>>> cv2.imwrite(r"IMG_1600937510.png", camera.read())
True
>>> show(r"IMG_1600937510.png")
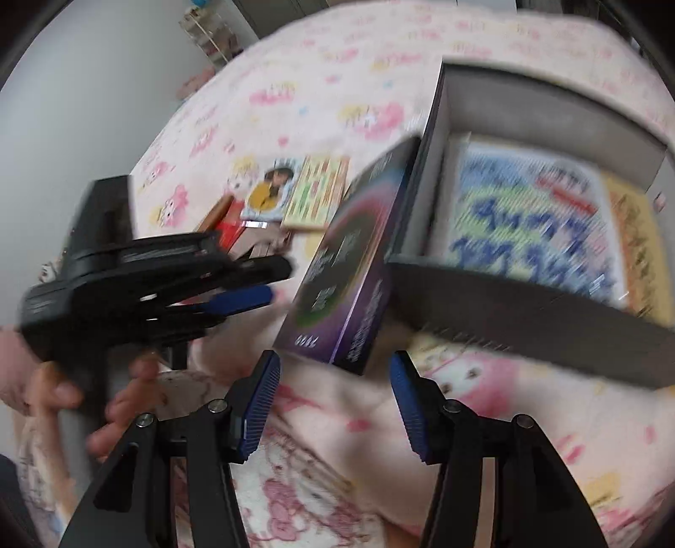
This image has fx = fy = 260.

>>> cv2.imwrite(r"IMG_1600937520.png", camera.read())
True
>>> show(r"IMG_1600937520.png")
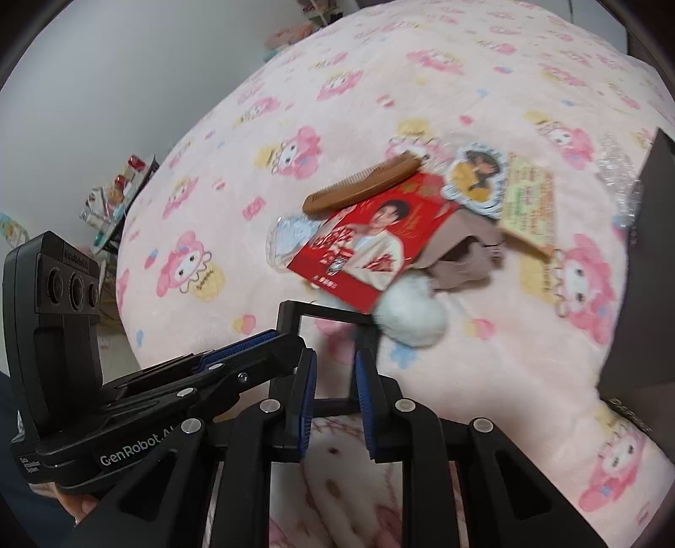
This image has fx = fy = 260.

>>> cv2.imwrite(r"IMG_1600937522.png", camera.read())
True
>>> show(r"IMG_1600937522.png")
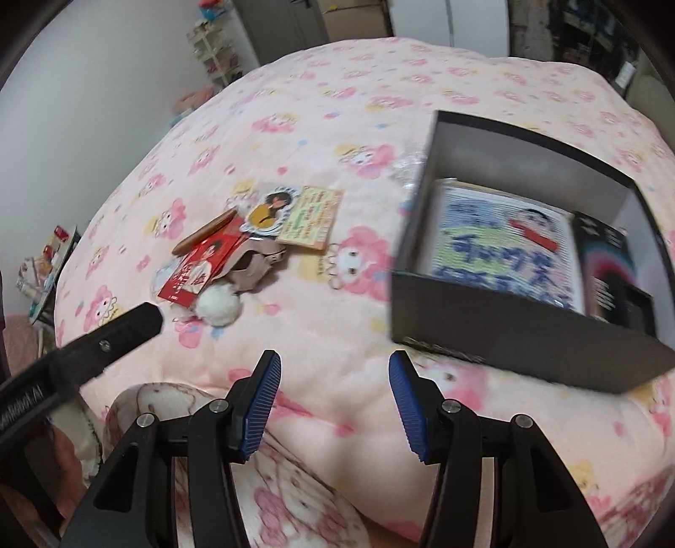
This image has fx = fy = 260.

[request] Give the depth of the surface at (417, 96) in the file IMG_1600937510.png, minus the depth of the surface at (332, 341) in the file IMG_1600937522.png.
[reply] 55 mm.
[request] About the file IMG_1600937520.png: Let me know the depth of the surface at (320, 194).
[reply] 242 mm.
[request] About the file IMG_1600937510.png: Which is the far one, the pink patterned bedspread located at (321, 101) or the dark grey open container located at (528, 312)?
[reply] The pink patterned bedspread.
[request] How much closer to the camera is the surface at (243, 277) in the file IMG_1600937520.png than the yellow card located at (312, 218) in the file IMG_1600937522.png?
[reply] 52 mm.
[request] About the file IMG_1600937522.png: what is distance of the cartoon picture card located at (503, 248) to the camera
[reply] 203 mm.
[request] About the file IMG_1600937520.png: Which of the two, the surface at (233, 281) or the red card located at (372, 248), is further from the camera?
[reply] The surface at (233, 281).
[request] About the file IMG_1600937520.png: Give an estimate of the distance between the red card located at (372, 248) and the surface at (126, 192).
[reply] 1462 mm.
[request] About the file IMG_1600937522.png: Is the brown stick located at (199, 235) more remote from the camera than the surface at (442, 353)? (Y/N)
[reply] Y.
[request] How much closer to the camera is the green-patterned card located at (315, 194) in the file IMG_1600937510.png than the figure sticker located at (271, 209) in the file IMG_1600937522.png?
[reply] 54 mm.
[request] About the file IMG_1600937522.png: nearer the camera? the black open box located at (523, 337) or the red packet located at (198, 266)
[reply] The black open box.
